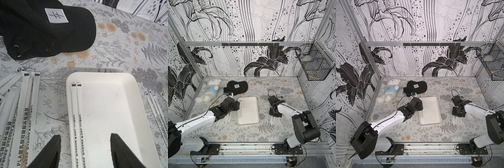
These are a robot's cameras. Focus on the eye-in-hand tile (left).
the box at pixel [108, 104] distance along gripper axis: 13.2 centimeters
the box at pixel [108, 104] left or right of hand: right
